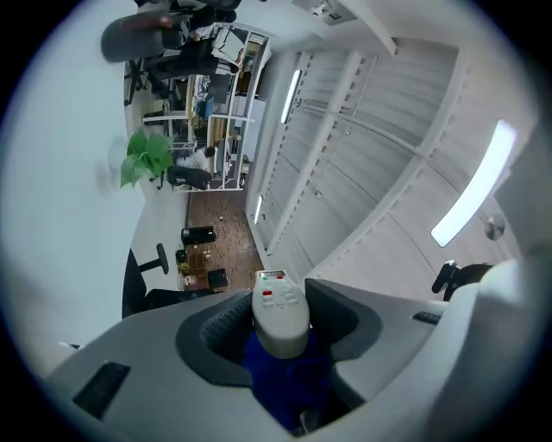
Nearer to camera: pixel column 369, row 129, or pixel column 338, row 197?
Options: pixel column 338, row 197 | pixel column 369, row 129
pixel column 369, row 129
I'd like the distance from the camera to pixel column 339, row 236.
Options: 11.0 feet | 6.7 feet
6.7 feet
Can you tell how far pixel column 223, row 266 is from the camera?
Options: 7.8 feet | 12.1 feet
12.1 feet
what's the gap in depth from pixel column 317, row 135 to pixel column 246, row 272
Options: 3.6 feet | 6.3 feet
6.3 feet
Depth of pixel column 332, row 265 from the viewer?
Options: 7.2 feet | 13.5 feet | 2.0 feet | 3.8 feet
7.2 feet
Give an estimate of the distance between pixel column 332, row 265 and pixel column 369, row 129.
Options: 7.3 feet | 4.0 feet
7.3 feet
